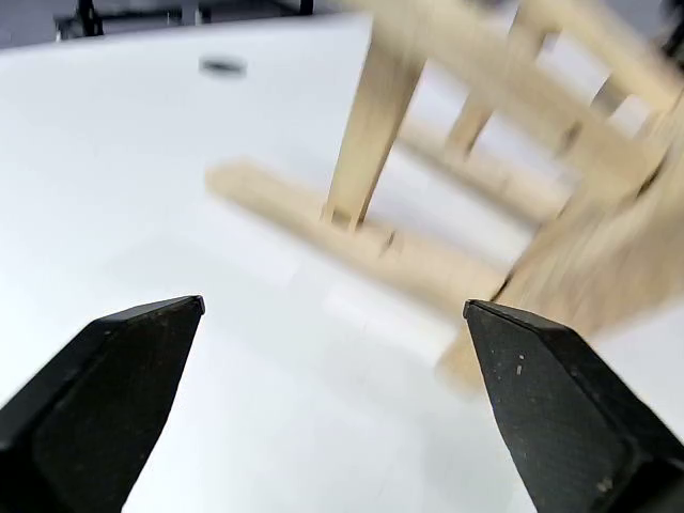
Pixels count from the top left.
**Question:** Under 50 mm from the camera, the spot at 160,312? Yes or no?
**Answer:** no

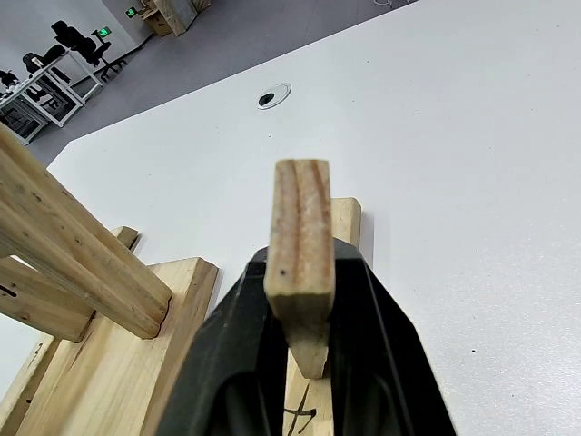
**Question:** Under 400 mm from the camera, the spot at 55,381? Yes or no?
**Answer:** yes

